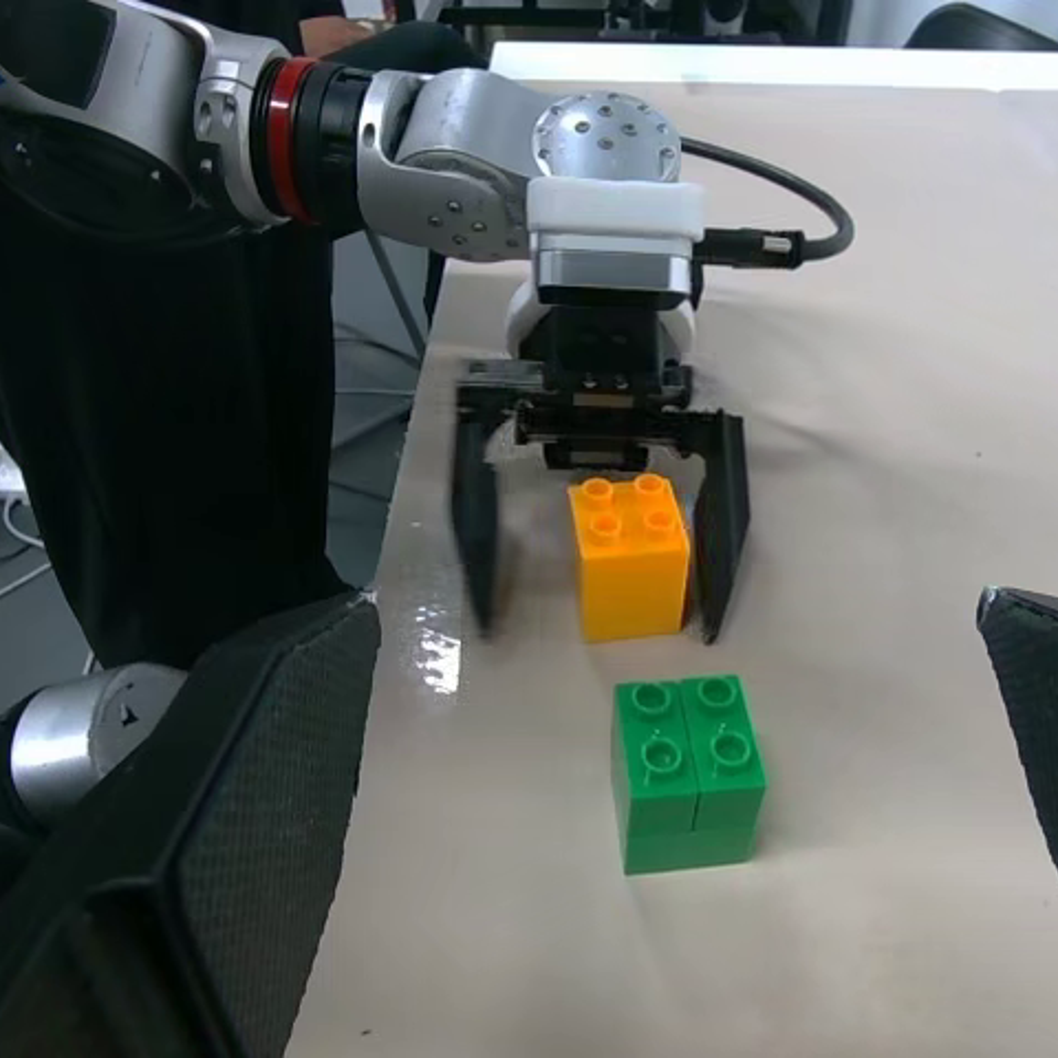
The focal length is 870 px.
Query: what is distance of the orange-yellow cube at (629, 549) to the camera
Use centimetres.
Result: roughly 24.1 cm
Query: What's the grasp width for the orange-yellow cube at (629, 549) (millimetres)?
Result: roughly 32 mm
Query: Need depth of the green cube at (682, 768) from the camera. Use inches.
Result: roughly 7.6 in
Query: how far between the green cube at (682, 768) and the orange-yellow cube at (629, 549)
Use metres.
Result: roughly 0.069 m
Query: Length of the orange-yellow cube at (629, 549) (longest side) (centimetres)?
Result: roughly 4.7 cm
